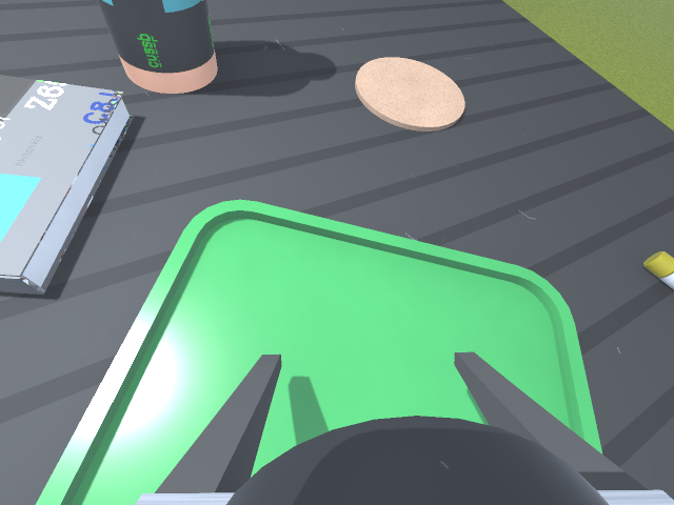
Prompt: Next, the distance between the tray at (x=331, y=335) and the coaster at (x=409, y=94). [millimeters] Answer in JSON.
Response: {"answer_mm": 211}

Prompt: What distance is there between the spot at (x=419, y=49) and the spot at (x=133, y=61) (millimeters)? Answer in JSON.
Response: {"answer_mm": 246}

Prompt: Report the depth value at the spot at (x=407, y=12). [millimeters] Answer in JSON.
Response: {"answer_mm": 354}

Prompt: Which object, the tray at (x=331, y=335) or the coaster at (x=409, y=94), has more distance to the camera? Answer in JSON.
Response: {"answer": "coaster"}

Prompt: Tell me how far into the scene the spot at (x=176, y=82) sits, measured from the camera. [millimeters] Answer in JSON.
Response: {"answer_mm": 226}

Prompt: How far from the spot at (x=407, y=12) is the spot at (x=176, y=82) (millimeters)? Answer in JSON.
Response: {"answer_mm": 266}

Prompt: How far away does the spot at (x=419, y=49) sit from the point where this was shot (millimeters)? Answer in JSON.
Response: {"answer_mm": 316}

